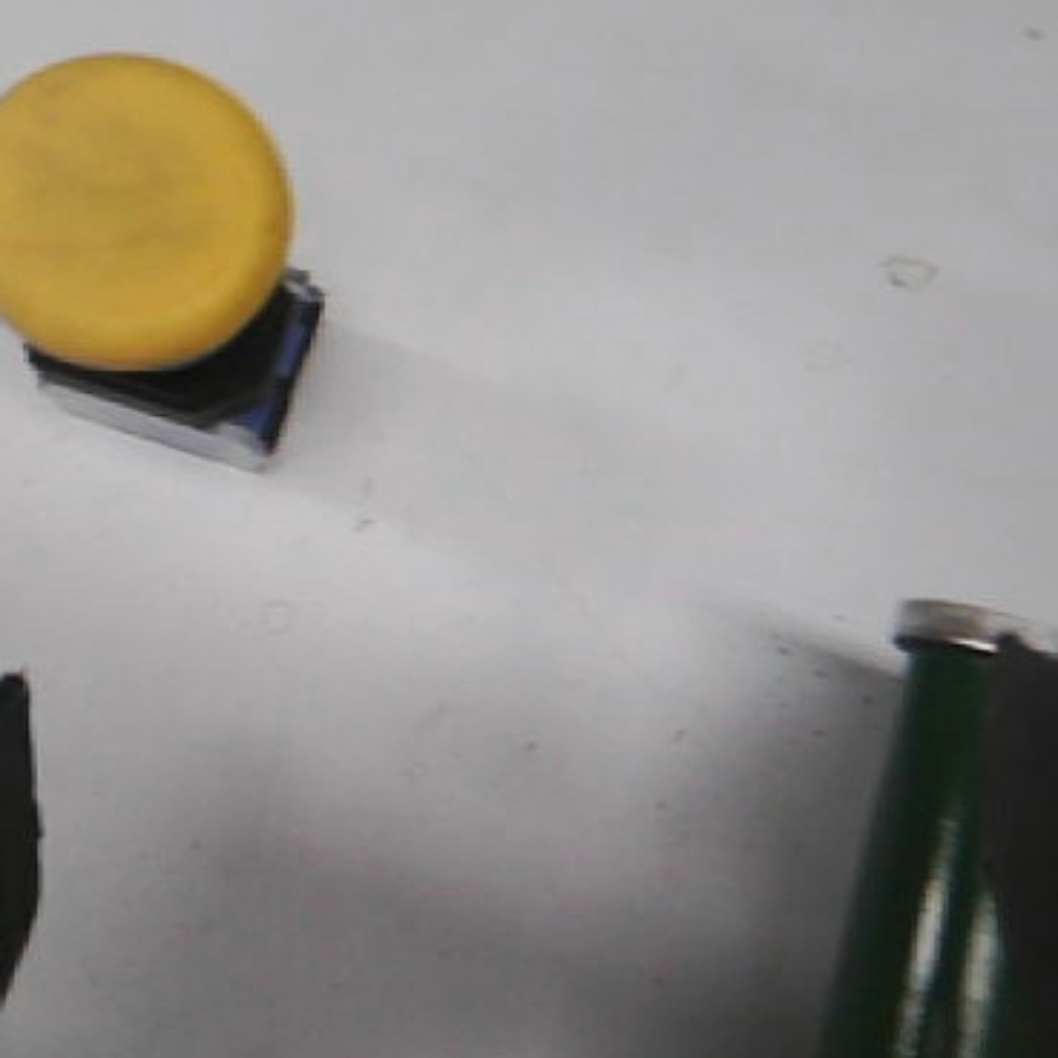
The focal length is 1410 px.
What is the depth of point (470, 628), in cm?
23.0
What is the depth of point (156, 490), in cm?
22.9
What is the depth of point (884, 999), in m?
0.161
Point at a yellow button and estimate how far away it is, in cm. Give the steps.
Position in the image: (119, 185)
Opposite edges: (122, 56), (122, 369)
Size in pixels = 369 - 56 = 313 px
Real size ≈ 3.7 cm
Depth = focal length × real size / size in pixels = 1410 × 3.7 / 313 = 16.7 cm
